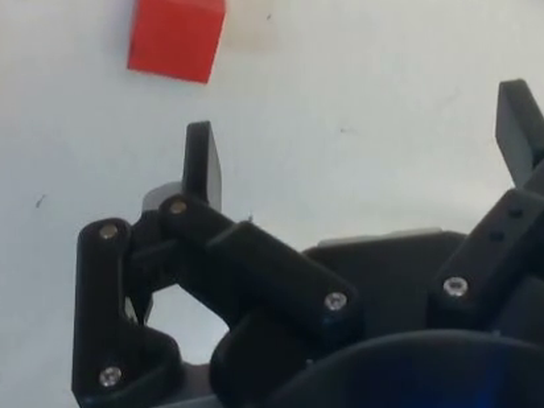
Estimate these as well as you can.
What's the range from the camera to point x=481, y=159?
0.597 metres

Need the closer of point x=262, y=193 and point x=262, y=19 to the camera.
point x=262, y=19

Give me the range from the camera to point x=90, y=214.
0.599 metres

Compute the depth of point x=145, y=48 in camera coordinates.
0.463 metres

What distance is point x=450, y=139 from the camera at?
0.584 metres

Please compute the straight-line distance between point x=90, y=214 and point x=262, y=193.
0.129 metres

